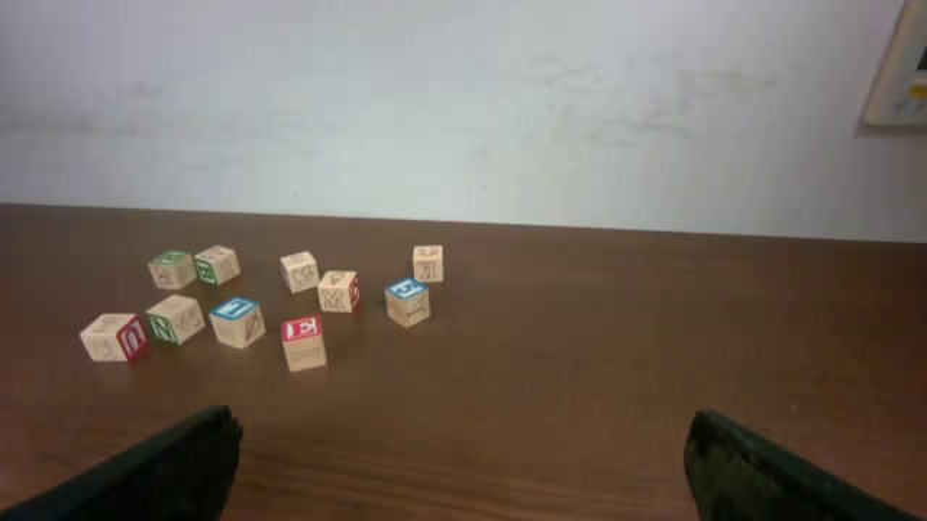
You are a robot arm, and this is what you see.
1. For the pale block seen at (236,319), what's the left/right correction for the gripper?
Left 19.0 cm.
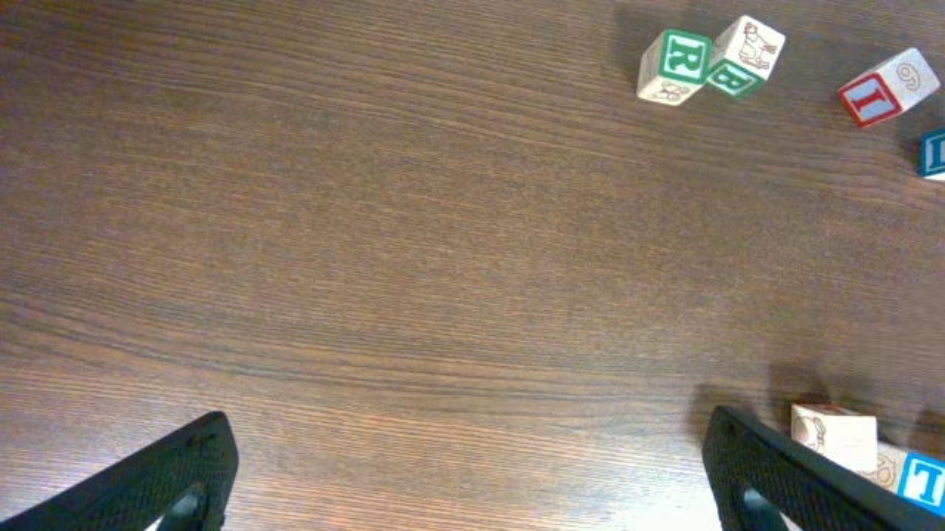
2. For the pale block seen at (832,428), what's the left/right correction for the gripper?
Right 20.6 cm.
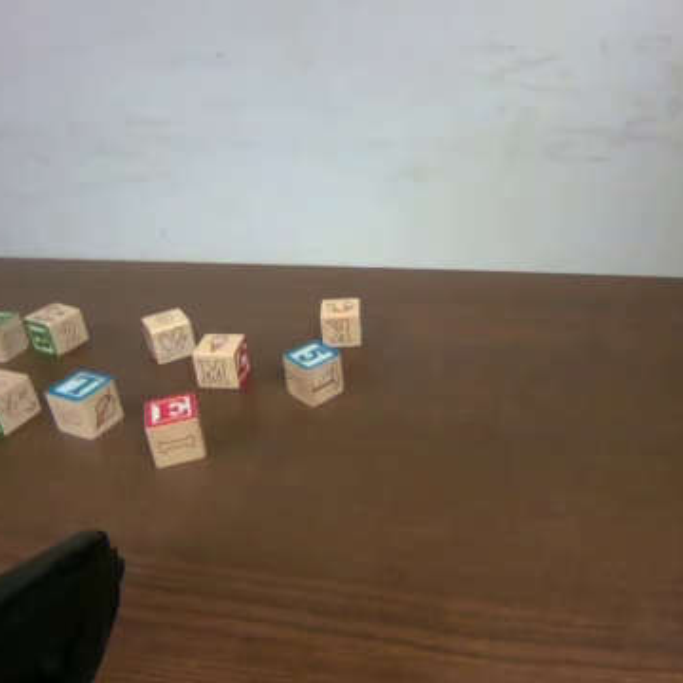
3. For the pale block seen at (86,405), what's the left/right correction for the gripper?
Left 20.6 cm.
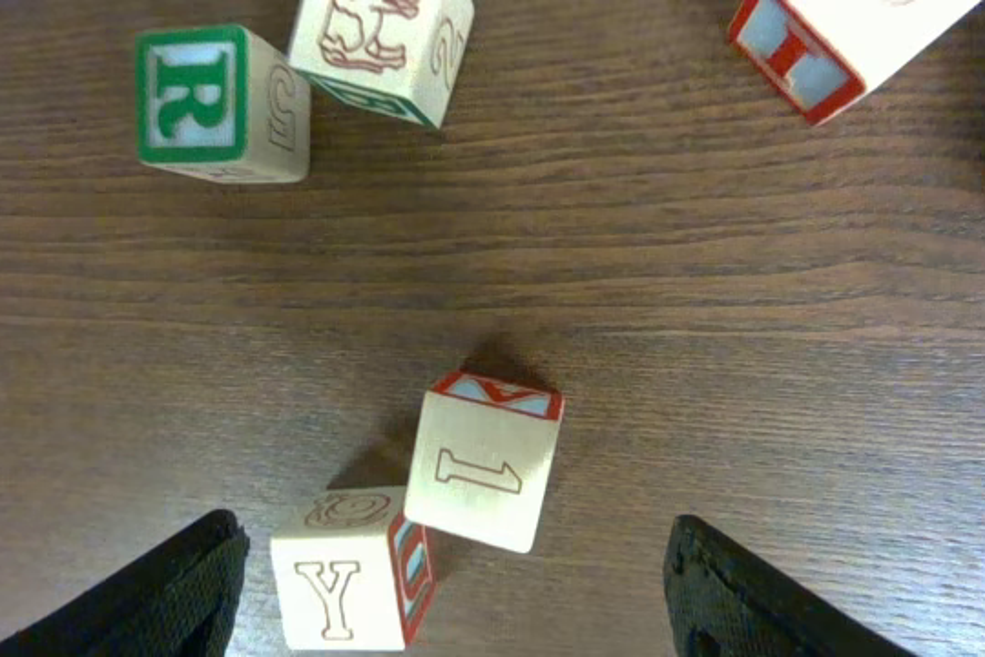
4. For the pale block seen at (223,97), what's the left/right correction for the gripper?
Left 5.3 cm.
